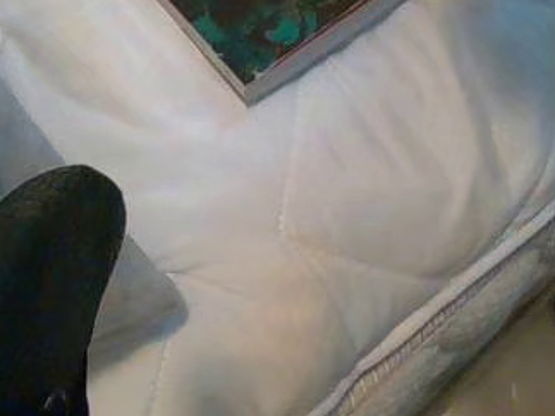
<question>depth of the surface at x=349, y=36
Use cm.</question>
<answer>27.8 centimetres</answer>
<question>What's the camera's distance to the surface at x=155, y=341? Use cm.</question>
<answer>25.4 centimetres</answer>
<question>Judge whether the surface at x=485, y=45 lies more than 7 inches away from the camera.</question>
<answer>yes</answer>
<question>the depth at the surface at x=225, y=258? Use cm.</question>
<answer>26.4 centimetres</answer>
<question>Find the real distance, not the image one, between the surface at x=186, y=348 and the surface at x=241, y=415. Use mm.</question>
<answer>33 millimetres</answer>
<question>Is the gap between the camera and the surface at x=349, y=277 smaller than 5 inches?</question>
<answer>no</answer>
